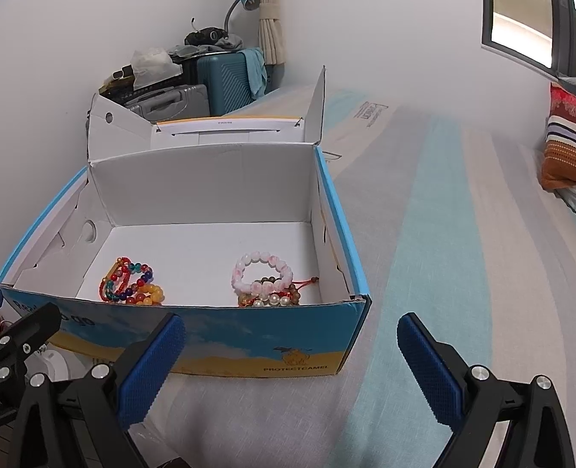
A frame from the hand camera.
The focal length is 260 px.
Could you work out the distance between point column 317, row 458 and point column 301, row 461, in mm? Just the number.
13
Find out if point column 335, row 97 is farther than 500 mm from the camera
(Y/N)
Y.
how far is point column 293, row 97 from point column 463, row 189 in real life
Use mm. Just the number.
777
How far off is point column 301, row 461 from whoever took this picture, in mm? Just the number.
151
Which one is closer up, point column 293, row 97 or point column 317, row 458?
point column 317, row 458
does the camera sit more than 760 mm from point column 312, row 267
(Y/N)
N.
